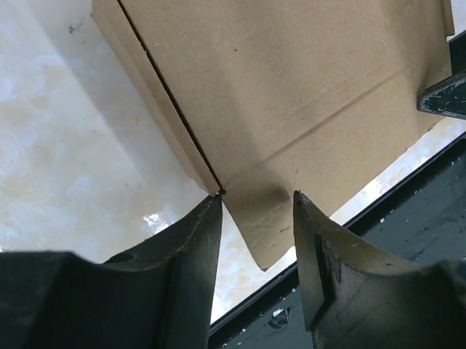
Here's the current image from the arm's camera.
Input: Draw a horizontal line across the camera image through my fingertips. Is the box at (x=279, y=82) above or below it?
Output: above
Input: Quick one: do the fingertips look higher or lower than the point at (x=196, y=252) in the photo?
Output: higher
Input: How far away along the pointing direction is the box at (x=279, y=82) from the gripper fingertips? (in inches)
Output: 1.5 in
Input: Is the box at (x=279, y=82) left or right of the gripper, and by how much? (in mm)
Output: right 10 mm
